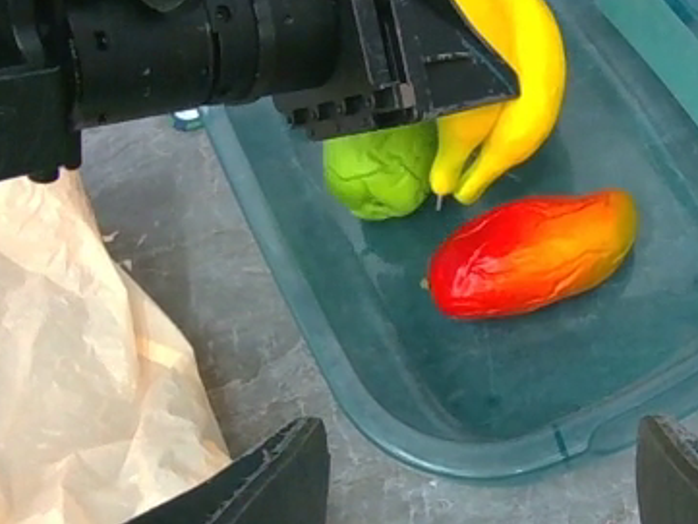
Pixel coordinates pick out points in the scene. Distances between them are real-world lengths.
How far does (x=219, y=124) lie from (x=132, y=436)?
160 mm

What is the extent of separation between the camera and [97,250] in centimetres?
47.4

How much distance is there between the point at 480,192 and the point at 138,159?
0.779ft

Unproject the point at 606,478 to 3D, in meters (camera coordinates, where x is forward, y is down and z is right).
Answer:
(0.393, 0.107, 0.127)

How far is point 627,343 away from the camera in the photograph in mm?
419

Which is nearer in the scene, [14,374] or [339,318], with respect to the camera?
[339,318]

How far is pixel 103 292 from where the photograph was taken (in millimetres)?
471

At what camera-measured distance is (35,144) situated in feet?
0.91

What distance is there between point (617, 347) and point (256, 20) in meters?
0.24

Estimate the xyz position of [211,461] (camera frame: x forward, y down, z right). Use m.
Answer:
(0.390, 0.091, -0.061)

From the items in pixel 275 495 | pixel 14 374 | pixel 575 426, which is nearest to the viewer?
pixel 275 495

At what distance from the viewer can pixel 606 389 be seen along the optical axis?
0.41m

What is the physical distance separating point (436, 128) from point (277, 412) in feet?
0.57

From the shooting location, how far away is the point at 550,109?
42.4 cm

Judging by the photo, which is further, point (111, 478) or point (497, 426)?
point (497, 426)

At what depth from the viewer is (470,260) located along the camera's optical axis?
41.3cm

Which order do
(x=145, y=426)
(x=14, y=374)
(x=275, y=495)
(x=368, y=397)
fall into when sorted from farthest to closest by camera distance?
(x=14, y=374) → (x=145, y=426) → (x=368, y=397) → (x=275, y=495)

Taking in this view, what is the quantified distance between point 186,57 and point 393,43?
0.271 ft

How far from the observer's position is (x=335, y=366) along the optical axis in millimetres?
369

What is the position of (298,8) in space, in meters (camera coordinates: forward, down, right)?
(0.325, -0.093, -0.017)

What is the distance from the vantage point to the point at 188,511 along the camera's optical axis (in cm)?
10.1

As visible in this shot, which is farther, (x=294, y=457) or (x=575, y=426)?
(x=575, y=426)

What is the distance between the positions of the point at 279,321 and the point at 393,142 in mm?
123
